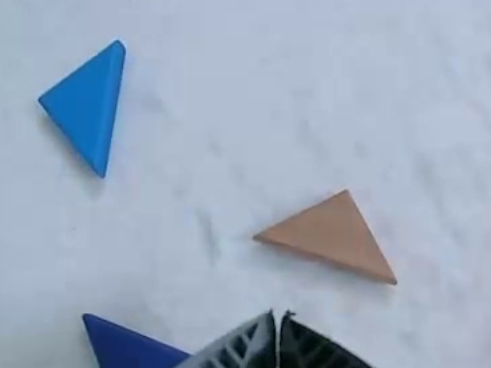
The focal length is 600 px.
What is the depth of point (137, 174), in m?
0.201
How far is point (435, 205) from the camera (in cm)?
20.0
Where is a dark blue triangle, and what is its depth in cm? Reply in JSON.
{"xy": [131, 356], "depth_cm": 18.3}
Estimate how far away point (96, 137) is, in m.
0.195
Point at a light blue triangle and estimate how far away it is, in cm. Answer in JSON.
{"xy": [88, 103], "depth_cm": 19.7}
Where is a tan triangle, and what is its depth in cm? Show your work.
Pixel: (333, 238)
Edges: (324, 261), (347, 190)
Size in pixels = √((347 − 324)² + (261 − 190)²) = 75 px
Actual size ≈ 2.4 cm
Depth = focal length × actual size ÷ size in pixels = 600 × 2.4 ÷ 75 = 19.2 cm
